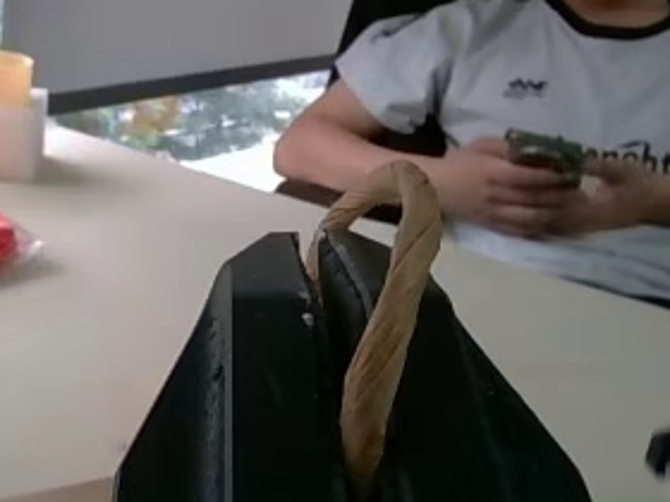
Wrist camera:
(1) What is the depth value of the person seen at <597, 106>? No need to be exact.
Solution: 108 centimeters
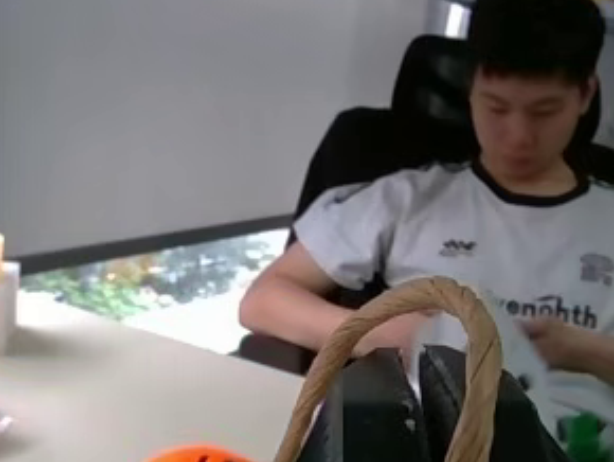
(2) What is the depth value of the point at <445, 293>? No need to be exact.
Solution: 9 centimeters
